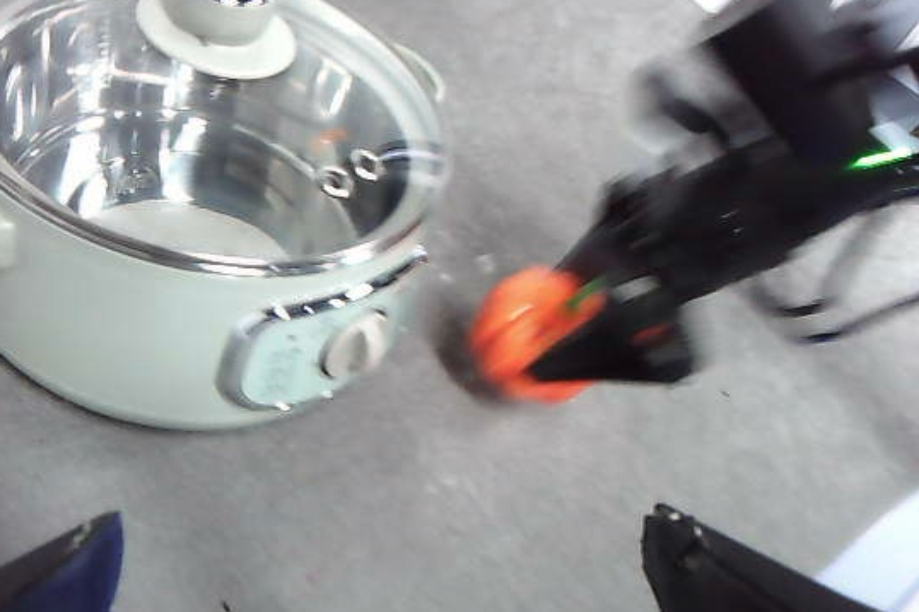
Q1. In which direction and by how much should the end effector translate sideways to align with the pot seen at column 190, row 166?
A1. 12.1 centimeters to the left

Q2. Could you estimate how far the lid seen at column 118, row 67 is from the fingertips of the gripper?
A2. 37.8 centimeters

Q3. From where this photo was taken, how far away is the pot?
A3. 48.2 centimeters

